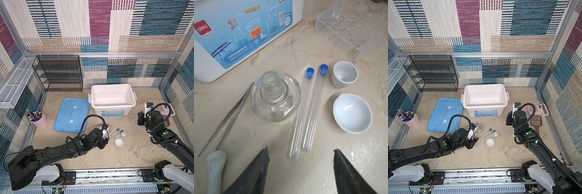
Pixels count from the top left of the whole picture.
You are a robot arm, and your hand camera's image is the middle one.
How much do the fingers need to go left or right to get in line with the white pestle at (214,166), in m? I'd say 0.119 m left.
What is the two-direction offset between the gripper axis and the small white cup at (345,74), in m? It needs 0.092 m right and 0.023 m up.
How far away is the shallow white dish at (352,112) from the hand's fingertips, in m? About 0.139 m.
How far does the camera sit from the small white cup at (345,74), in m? Around 0.219 m.
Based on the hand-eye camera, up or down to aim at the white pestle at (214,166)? It's down.
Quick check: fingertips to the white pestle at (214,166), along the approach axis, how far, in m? 0.034 m in the pointing direction.
